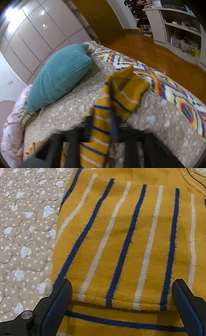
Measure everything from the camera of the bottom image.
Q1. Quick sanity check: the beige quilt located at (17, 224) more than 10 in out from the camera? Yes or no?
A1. no

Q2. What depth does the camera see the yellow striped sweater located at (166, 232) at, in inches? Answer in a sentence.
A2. From where the picture was taken, the yellow striped sweater located at (166, 232) is about 5.9 in away.

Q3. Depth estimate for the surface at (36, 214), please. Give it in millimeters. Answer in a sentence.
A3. Seen from the camera, the surface at (36, 214) lies at a depth of 193 mm.

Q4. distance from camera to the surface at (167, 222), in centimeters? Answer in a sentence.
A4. The surface at (167, 222) sits 15.5 cm from the camera.

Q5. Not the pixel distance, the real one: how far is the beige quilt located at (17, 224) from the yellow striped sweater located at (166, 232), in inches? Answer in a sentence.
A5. The beige quilt located at (17, 224) and the yellow striped sweater located at (166, 232) sit about 6.9 in from each other.

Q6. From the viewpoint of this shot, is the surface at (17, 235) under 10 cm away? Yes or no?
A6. no

